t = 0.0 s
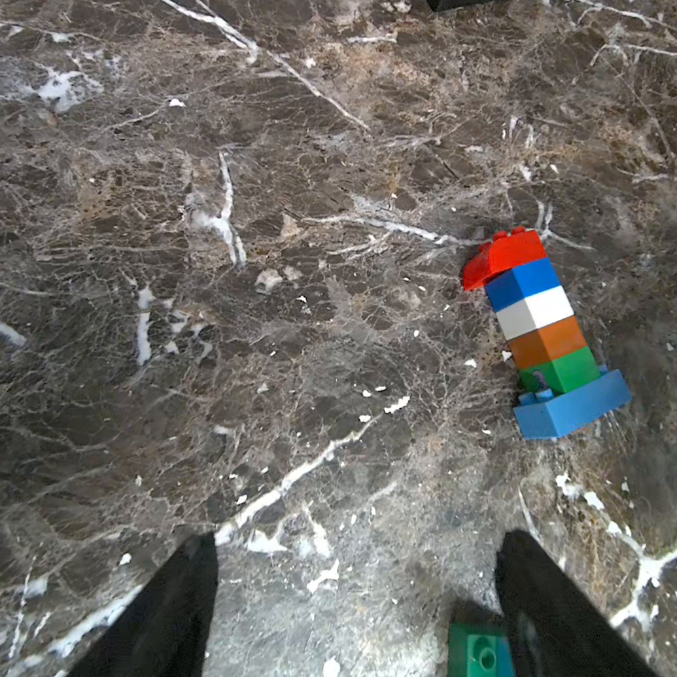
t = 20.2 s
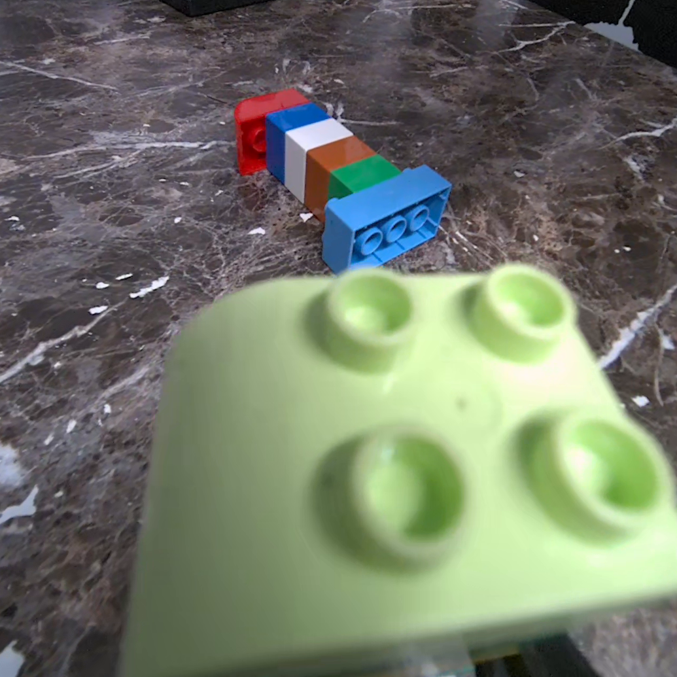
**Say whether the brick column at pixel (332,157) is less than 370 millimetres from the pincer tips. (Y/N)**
Y

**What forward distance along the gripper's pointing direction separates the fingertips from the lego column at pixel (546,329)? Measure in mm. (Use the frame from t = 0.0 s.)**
171

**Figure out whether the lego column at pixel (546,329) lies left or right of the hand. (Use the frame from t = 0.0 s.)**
right

